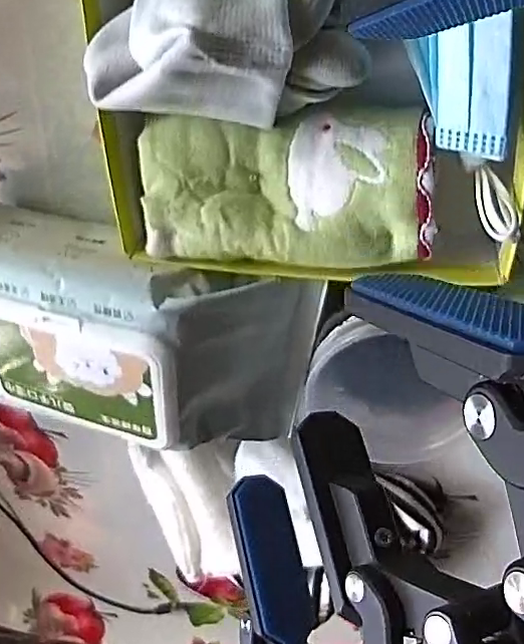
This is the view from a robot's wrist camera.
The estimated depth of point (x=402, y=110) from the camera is 0.202m.
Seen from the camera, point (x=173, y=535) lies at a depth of 0.338m.
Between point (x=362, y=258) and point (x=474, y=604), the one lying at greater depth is point (x=362, y=258).
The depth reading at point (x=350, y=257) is 0.219m.
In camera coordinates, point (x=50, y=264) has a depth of 0.238m.
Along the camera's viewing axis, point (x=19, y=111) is 0.258m out.
